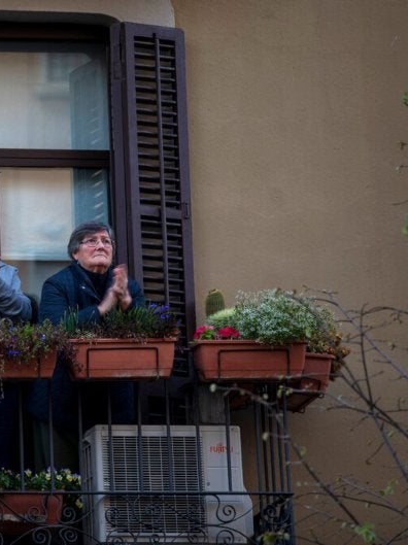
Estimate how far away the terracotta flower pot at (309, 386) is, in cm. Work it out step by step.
Edges: (324, 353), (297, 412)
Actual size: about 30.0 cm
Size in pixels = sqrt((324 - 297)^2 + (412 - 353)^2) = 65 px
Focal length: about 2870 px
Depth = focal length * actual size / size in pixels = 2870 * 30.0 / 65 = 1324.6 cm
